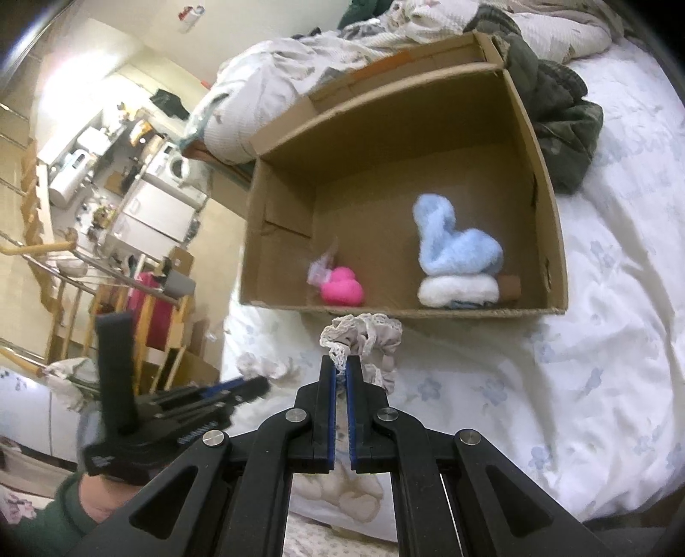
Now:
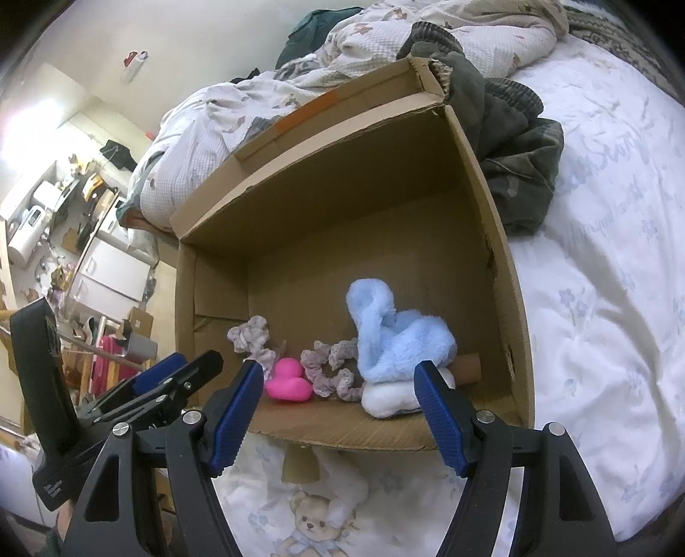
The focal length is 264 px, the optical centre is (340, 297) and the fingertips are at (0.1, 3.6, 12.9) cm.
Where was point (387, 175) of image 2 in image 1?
[451, 120]
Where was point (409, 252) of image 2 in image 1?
[466, 186]
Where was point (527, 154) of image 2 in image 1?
[569, 122]
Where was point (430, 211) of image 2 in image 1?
[485, 157]
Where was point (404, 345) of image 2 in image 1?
[462, 243]
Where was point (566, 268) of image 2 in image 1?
[597, 226]
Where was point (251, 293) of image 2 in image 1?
[316, 211]
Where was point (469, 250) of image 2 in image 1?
[517, 191]
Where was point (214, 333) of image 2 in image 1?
[279, 240]
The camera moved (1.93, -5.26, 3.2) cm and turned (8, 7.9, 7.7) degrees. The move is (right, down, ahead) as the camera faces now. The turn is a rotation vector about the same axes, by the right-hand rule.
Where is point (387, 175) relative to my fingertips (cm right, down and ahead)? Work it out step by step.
Match in image 1: (451, 120)
Lens distortion: too large to triangulate
Depth ≈ 18.8 cm
Right of the camera ≈ 3.6 cm
Down from the camera ≈ -9.5 cm
Offset = (right, down, depth) − fingertips = (3.6, -9.5, 18.8) − (0.1, 3.6, 12.9) = (3.5, -13.1, 5.9) cm
Between the fingers? no
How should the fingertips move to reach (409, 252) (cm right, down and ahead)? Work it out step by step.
Match in image 1: (466, 186)
Lens distortion: too large to triangulate
Depth ≈ 22.5 cm
Right of the camera ≈ 6.1 cm
Down from the camera ≈ -4.0 cm
Offset = (right, down, depth) − fingertips = (6.1, -4.0, 22.5) − (0.1, 3.6, 12.9) = (6.0, -7.6, 9.6) cm
Between the fingers? no
